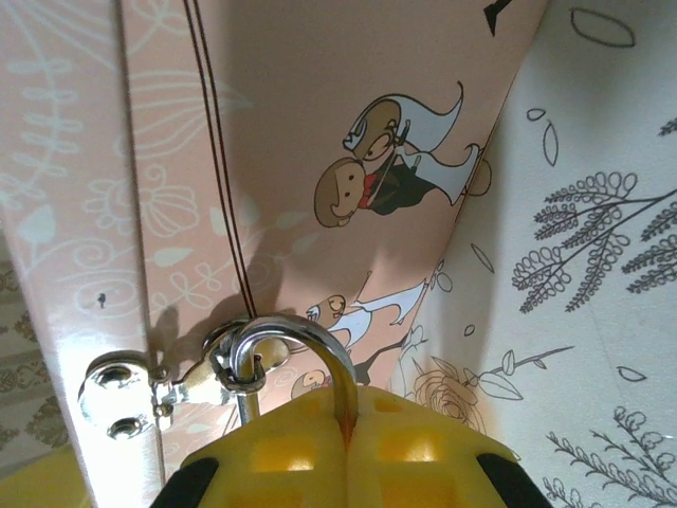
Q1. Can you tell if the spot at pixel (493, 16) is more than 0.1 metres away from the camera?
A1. no

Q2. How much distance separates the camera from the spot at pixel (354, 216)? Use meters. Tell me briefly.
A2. The depth is 0.083 metres.

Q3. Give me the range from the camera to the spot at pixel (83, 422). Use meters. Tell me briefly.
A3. It's 0.073 metres away.

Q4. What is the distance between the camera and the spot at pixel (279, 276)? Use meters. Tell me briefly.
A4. I'd estimate 0.082 metres.

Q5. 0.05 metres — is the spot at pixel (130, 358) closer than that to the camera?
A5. no

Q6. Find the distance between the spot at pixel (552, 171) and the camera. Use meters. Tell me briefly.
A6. Approximately 0.078 metres.

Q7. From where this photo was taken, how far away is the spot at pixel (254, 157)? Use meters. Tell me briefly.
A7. I'd say 0.064 metres.

